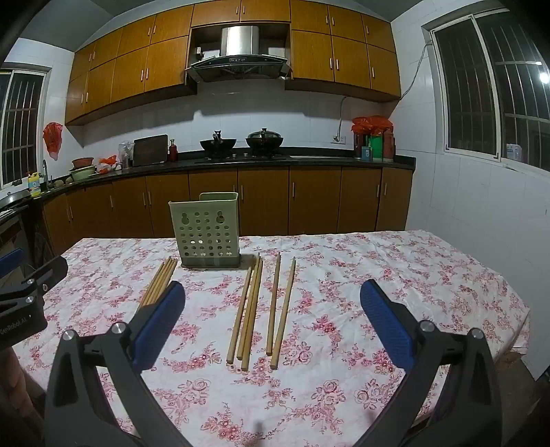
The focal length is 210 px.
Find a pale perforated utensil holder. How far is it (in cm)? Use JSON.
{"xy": [207, 224], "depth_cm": 38.8}
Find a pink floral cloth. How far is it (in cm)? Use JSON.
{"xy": [335, 379], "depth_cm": 18.9}
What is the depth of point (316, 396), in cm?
16.9
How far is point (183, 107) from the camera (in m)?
1.77
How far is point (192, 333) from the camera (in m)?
0.25
